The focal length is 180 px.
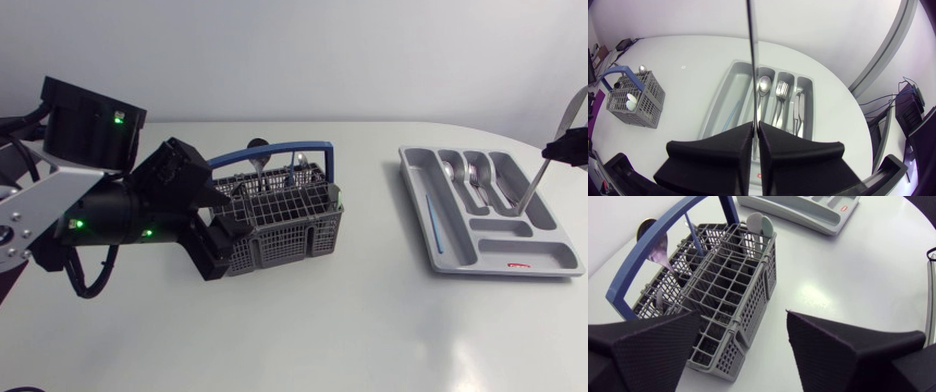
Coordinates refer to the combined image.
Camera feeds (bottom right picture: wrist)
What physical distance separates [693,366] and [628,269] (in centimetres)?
11.7

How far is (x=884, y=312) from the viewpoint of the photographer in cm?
30.0

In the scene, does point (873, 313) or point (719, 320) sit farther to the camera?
point (873, 313)

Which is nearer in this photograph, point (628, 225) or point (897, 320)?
point (897, 320)

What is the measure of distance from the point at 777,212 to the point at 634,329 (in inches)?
19.46

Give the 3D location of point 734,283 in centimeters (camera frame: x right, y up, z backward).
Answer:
(-3.3, 1.3, -22.4)

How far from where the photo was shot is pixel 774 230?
1.511ft

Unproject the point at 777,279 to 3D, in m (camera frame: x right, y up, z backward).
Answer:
(0.032, 0.030, -0.371)

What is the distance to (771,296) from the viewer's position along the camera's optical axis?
1.141ft

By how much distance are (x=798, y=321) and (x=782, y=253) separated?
340 mm

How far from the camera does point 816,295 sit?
340 mm

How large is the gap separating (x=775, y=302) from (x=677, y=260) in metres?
0.19

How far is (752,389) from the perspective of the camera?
0.842 ft

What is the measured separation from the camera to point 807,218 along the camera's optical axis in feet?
1.36

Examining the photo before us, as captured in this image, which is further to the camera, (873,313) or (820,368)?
(873,313)

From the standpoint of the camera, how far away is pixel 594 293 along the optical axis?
0.39 m

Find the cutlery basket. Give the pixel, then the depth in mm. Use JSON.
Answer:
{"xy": [718, 289], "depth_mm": 222}

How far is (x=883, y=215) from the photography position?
18.61 inches
